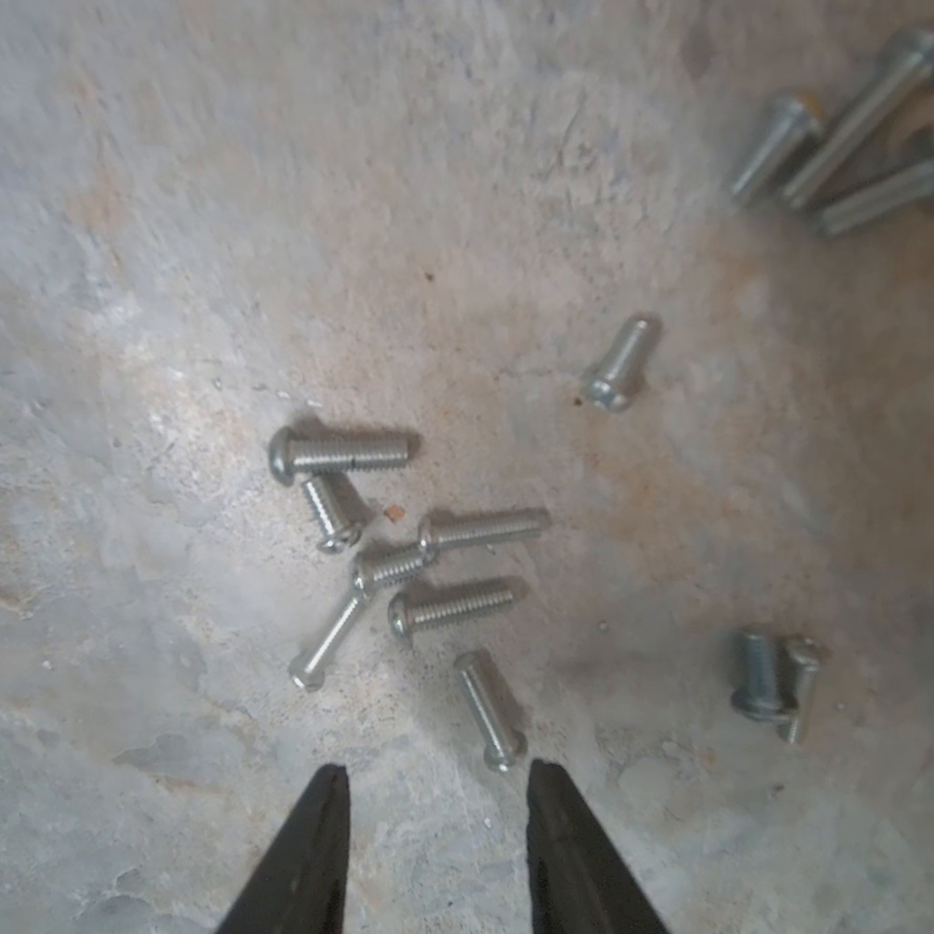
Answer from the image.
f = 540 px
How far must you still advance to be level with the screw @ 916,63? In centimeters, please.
3.2 cm ahead.
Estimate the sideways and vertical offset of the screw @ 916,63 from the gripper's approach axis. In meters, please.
The gripper should go 0.067 m right and 0.102 m up.
